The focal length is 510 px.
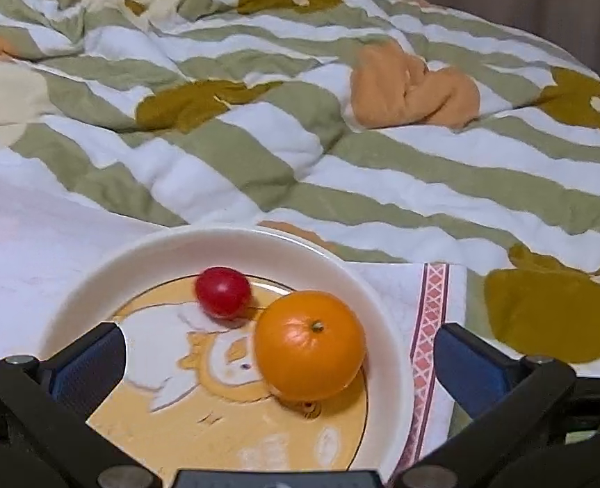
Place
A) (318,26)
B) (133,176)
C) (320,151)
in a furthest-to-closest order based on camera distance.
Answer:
(318,26) → (320,151) → (133,176)

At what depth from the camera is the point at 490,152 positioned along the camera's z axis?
72.1 cm

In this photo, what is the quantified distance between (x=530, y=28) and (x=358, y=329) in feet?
4.019

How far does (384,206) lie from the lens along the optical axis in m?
0.651

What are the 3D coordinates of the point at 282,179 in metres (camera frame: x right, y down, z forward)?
(-0.022, -0.083, 0.659)

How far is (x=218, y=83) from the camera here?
788 millimetres

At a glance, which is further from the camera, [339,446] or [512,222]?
[512,222]

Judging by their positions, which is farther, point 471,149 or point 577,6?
point 577,6

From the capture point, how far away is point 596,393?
8.3 centimetres

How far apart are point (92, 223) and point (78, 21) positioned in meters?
0.706

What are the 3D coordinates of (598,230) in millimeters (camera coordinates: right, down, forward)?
(401, -12, 616)

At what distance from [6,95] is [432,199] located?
67.4 cm

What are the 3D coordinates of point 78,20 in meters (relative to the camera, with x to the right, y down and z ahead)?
(-0.427, -0.429, 0.874)

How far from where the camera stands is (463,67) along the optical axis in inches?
33.41

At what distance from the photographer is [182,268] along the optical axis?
315mm

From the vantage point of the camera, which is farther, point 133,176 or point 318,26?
point 318,26

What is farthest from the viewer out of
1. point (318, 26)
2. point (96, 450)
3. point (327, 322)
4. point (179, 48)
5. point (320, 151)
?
point (318, 26)

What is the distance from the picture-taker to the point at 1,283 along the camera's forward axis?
0.312 m

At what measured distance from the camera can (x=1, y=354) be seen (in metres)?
0.278

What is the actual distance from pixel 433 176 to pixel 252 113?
0.862 feet

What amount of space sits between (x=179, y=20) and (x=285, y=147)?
19.68 inches

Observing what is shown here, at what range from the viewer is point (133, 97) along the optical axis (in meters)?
0.746

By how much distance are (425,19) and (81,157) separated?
0.762 m
